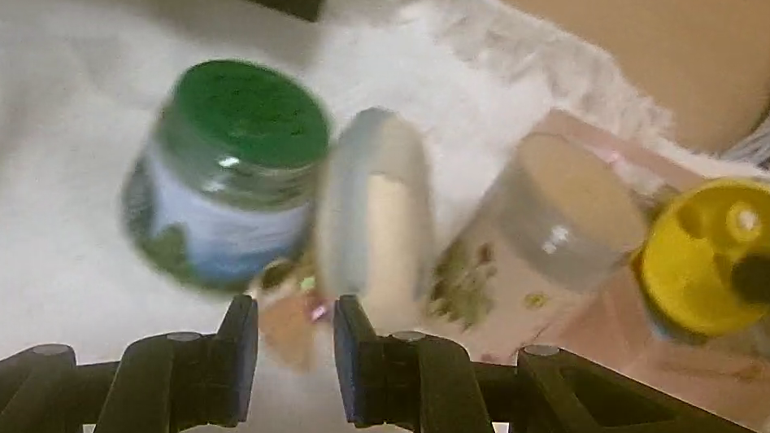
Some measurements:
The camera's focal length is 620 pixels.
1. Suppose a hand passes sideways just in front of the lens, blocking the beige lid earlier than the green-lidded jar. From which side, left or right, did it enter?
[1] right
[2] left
1
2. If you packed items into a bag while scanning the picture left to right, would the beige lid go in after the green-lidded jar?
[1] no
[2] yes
2
